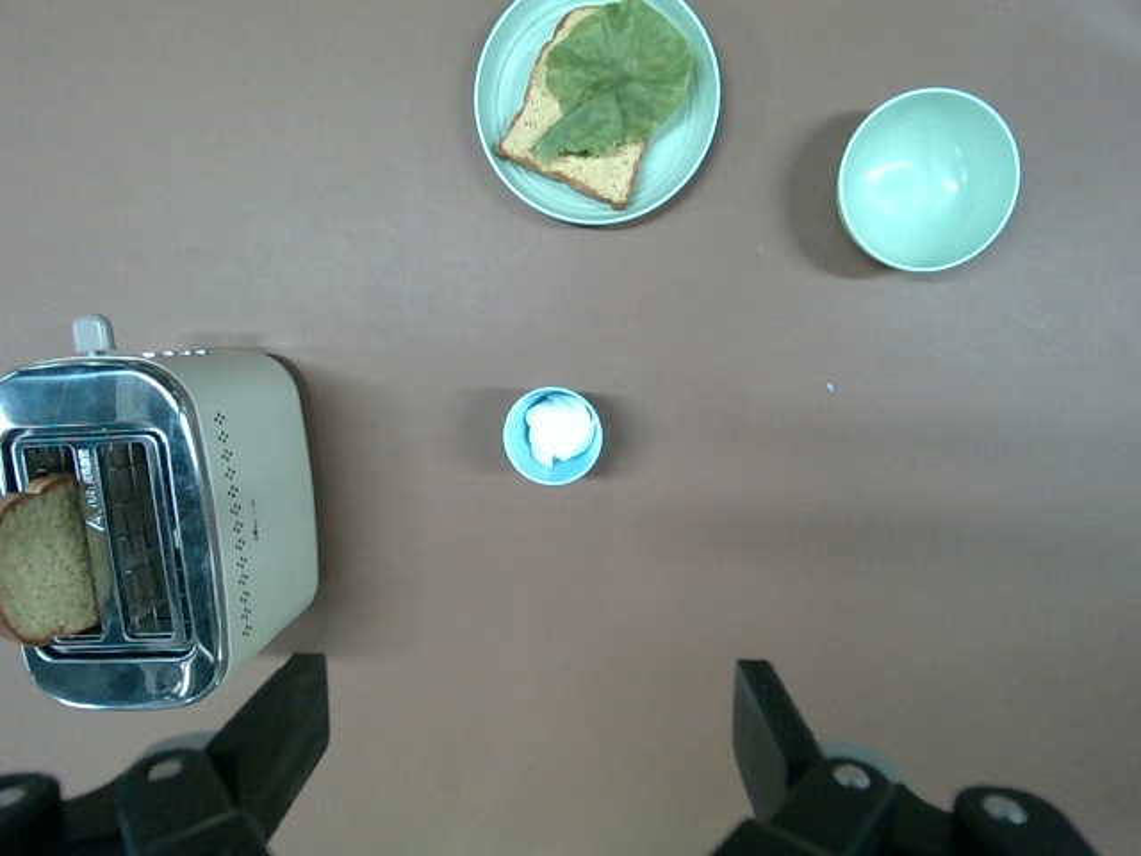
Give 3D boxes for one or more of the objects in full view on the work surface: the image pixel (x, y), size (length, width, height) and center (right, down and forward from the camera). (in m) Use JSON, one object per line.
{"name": "mint green bowl", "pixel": [929, 179], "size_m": [0.132, 0.128, 0.046], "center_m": [0.280, -0.195, 0.549]}
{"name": "small blue bowl", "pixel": [514, 436], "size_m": [0.079, 0.075, 0.056], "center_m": [-0.014, 0.005, 0.590]}

